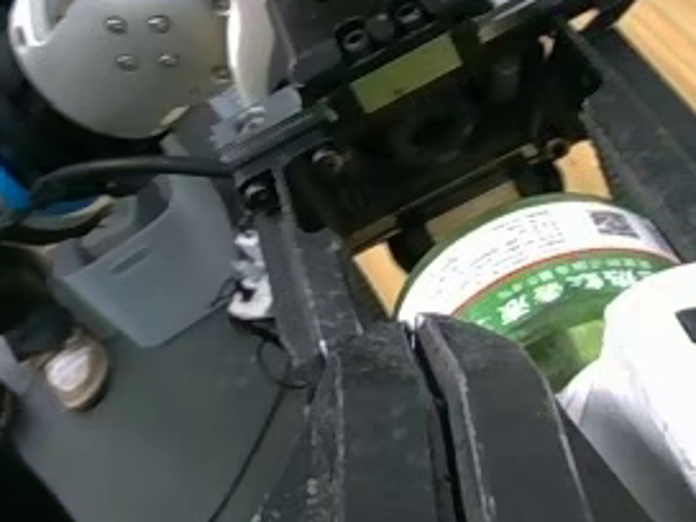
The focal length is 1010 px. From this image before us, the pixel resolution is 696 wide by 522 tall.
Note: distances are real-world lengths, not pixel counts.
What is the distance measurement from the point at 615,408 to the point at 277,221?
0.260 feet

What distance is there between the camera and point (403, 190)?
0.568ft

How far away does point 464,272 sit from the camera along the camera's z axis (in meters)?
0.136

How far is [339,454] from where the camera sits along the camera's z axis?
0.073 m

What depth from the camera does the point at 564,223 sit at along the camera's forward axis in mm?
136

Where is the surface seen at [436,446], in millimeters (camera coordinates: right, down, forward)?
(6, 14, 75)

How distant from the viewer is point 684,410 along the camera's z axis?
9.1 cm

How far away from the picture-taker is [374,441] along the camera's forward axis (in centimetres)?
7.4

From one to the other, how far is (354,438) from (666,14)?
589 mm

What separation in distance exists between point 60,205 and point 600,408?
9.75 inches

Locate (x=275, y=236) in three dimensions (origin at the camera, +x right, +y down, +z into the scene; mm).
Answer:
(-12, -4, 164)

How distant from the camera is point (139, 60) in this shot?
0.275 meters

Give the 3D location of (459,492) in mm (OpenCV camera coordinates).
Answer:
(8, 16, 71)

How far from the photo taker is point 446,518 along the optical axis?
6.9cm

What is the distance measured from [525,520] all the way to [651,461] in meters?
0.031

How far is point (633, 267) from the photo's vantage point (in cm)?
12.8
